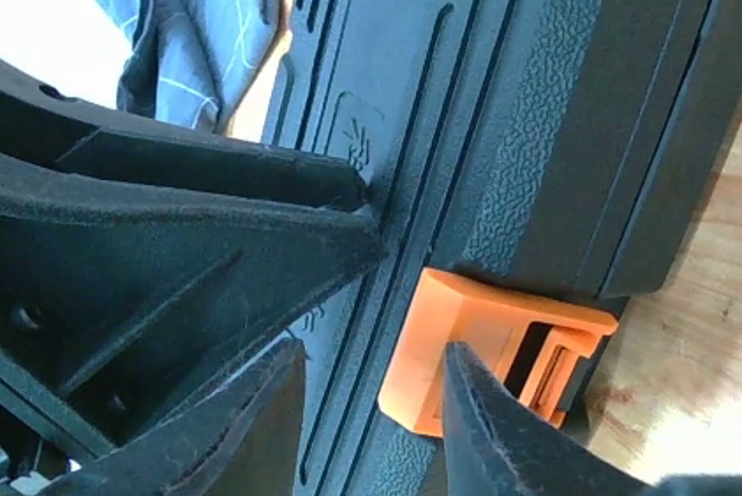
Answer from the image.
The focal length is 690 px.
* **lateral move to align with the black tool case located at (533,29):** Right by 3 cm
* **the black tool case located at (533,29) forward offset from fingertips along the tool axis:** 4 cm
